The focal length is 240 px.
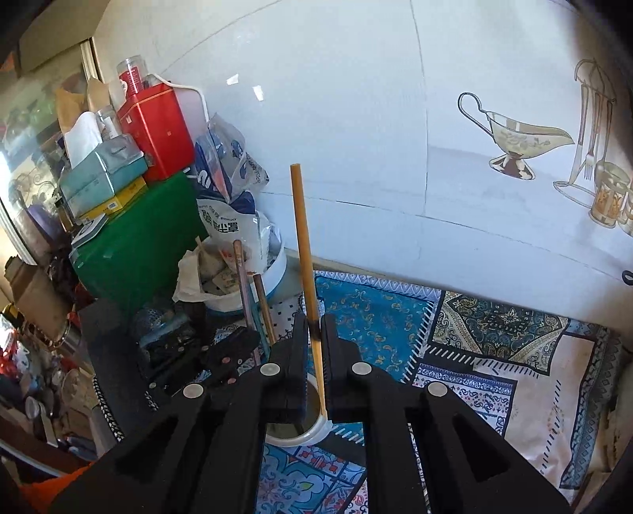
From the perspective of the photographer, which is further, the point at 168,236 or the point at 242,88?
the point at 168,236

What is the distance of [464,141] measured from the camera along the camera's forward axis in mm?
188

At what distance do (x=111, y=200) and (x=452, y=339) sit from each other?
0.641m

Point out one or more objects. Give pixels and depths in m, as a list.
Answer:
- patterned cloth [495, 356]: 0.274 m
- yellow chopstick [303, 237]: 0.132 m

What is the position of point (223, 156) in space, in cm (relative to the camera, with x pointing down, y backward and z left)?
(-12.5, -25.9, 10.2)

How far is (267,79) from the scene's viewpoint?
0.249 metres

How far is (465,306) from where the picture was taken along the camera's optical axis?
305 millimetres

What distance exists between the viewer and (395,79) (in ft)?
0.598

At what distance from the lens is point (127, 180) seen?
0.337m

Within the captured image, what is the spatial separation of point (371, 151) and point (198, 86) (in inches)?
12.17

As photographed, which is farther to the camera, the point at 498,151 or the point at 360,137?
the point at 360,137

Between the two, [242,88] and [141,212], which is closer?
[242,88]

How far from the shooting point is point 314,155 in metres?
0.305

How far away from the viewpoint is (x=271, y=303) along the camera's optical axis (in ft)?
1.438

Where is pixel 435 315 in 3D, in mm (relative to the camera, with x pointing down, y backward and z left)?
(88, -353, -205)

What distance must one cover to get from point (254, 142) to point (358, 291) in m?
0.304

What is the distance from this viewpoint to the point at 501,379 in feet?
0.806

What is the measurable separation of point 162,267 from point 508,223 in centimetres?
55.6
